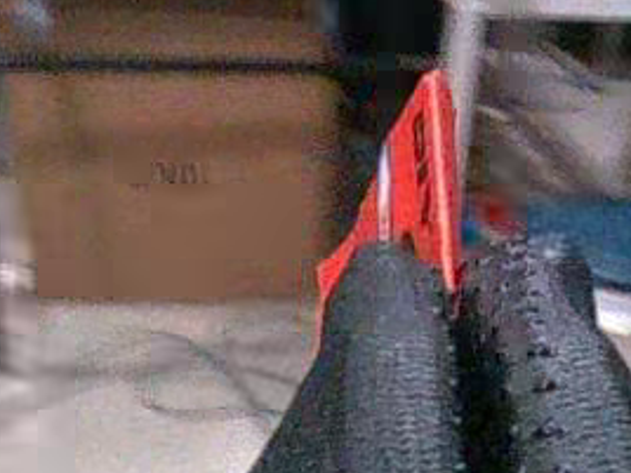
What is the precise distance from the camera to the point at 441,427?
0.064 metres

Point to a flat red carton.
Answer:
(422,182)

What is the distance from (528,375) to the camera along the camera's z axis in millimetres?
69

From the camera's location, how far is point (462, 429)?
0.224 ft

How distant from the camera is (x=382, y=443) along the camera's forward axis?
0.062 meters

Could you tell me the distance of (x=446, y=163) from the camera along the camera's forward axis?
10.8cm

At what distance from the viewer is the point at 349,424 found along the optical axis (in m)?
0.064

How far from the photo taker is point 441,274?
0.092m
